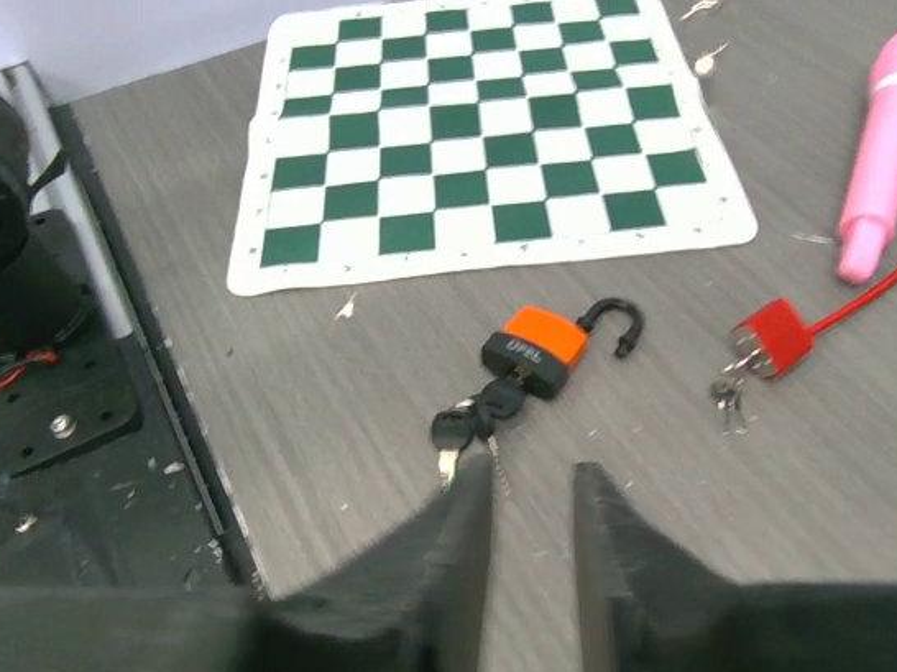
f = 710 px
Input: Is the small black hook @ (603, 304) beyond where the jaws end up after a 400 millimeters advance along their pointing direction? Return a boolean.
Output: False
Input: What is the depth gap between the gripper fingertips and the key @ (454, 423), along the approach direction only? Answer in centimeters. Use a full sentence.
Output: Measured along the approach axis, the fingertips are short of the key @ (454, 423) by 13.9 centimeters.
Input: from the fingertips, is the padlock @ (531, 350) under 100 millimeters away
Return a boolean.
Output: False
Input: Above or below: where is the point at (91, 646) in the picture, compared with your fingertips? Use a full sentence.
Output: In the picture, the point at (91, 646) is below the fingertips.
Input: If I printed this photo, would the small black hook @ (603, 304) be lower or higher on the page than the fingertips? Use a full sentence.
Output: In the photo, the small black hook @ (603, 304) appears higher than the fingertips.
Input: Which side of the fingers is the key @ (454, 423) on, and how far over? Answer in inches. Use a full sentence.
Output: Compared with the fingertips, the key @ (454, 423) sits off to the side by 1.7 inches to the left.
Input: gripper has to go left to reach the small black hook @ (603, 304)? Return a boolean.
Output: False
